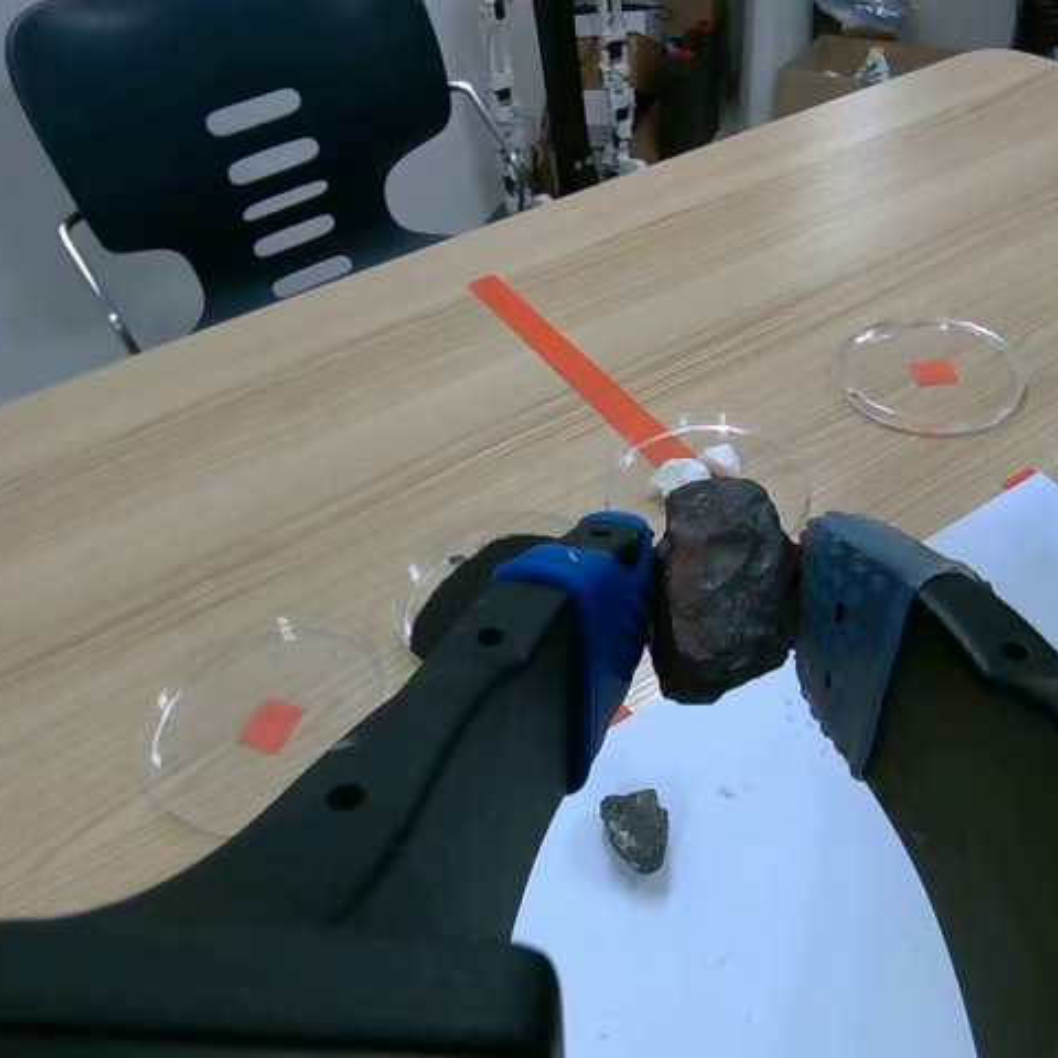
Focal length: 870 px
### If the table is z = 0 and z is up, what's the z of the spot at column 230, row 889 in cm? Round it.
21 centimeters

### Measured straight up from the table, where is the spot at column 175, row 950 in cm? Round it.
22 centimeters

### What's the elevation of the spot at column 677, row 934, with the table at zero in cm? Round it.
0 centimeters

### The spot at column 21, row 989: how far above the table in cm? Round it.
22 centimeters

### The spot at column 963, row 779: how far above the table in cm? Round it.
18 centimeters

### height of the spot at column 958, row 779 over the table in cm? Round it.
18 centimeters

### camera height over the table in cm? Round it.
27 centimeters

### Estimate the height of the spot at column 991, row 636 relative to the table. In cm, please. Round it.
19 centimeters

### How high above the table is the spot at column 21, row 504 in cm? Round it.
0 centimeters

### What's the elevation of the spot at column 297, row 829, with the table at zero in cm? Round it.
20 centimeters

